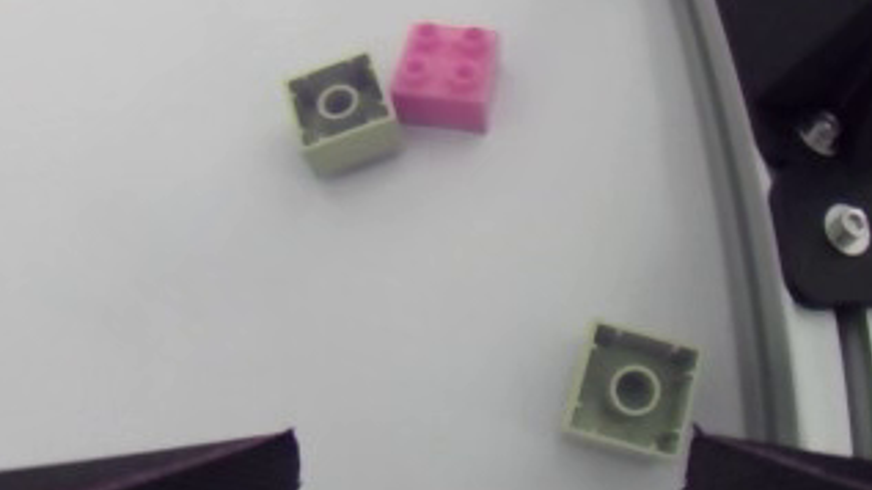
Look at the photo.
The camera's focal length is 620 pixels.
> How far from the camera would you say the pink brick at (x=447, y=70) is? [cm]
19.6
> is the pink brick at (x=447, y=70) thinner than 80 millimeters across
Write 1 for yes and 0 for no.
1
